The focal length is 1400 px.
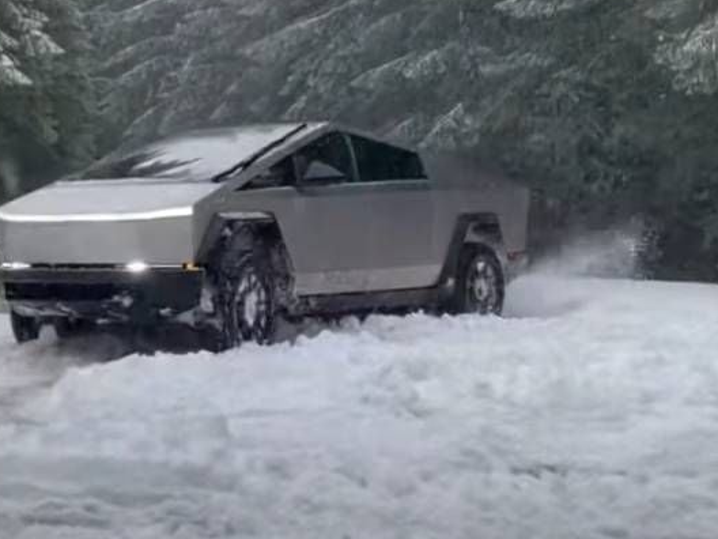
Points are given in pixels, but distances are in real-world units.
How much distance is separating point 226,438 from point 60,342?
355 centimetres

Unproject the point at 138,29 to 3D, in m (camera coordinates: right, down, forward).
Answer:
(-5.19, -5.65, 32.50)

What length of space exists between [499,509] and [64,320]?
187 inches

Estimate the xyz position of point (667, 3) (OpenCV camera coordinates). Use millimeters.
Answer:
(3714, -3220, 17216)

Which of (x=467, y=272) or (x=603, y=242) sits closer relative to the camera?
(x=467, y=272)

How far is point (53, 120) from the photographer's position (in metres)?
23.5

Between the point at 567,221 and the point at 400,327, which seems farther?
the point at 567,221

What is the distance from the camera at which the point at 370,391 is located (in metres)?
7.52

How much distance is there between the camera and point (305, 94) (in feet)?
84.0

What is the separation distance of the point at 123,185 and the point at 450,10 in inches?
539

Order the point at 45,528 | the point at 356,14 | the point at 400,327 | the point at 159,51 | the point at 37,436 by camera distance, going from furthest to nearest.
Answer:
the point at 159,51
the point at 356,14
the point at 400,327
the point at 37,436
the point at 45,528

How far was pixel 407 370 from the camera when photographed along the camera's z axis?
8.05 meters

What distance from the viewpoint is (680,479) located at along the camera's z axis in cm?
586

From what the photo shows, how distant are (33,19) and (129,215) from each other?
12396 millimetres

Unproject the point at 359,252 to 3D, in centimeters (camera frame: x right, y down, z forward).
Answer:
(0, -12, 1010)

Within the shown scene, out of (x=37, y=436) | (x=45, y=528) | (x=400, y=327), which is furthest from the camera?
(x=400, y=327)

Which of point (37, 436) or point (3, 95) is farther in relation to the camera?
point (3, 95)

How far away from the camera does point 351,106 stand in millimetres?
24416

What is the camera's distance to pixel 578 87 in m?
20.0

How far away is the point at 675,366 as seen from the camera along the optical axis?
27.4 feet

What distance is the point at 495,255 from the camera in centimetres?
1160

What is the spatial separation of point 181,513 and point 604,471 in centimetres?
184

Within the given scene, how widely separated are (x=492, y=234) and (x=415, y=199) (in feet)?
3.94
